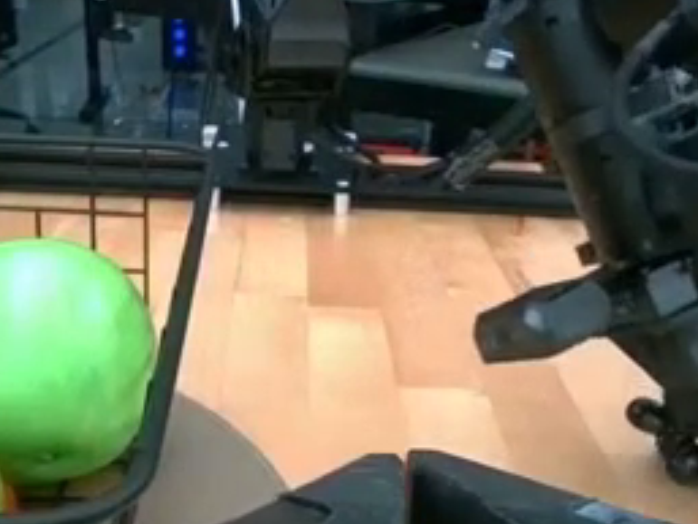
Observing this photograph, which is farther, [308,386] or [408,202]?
[408,202]

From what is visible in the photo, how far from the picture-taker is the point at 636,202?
363mm

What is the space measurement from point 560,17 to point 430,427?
209 mm

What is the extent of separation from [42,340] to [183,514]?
4.87 inches

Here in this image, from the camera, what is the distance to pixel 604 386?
0.512 m

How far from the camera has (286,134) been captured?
0.783 m

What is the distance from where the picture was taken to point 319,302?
59.3cm

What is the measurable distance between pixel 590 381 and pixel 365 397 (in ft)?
0.457

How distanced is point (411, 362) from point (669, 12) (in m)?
0.259

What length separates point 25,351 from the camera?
271mm

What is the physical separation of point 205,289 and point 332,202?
0.746 feet

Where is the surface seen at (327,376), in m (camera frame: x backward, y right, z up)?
(-0.499, -0.013, -0.066)

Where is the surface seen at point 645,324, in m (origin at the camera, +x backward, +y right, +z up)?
(-0.362, 0.121, -0.026)

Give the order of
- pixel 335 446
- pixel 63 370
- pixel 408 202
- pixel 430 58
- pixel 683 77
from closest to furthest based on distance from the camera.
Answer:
pixel 63 370 → pixel 683 77 → pixel 335 446 → pixel 408 202 → pixel 430 58

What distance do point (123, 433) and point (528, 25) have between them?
230mm

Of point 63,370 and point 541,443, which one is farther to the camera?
point 541,443

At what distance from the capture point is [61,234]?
623 millimetres

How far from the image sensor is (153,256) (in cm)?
61.6

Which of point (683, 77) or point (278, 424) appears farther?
point (278, 424)

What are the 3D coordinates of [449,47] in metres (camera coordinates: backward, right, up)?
(-1.356, 0.149, 0.318)

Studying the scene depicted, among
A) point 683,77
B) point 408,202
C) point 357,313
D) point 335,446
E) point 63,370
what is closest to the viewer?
point 63,370

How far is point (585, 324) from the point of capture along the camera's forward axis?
365 millimetres

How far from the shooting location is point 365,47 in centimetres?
125.8
